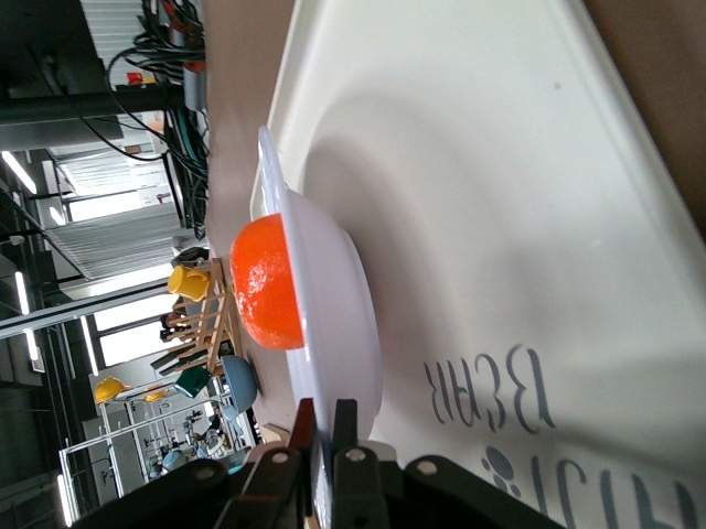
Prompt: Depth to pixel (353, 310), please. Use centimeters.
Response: 17.2 cm

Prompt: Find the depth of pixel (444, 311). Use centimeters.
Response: 17.6 cm

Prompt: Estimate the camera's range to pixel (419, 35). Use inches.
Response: 5.7 in

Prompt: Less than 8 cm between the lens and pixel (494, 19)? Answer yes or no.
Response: No

